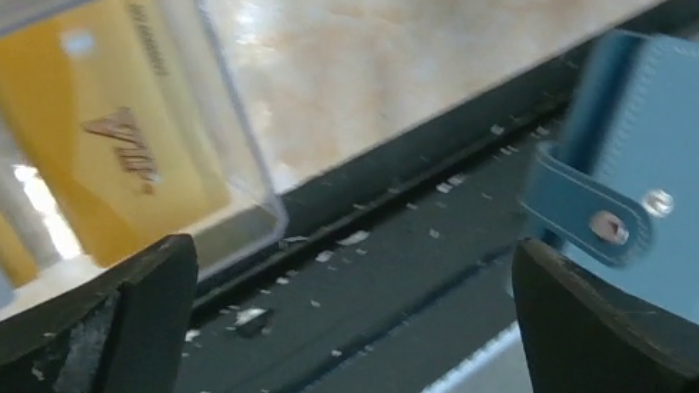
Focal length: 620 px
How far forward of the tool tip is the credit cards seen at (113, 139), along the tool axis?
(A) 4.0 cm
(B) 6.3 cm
(B)
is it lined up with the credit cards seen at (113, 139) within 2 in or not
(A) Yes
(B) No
(B)
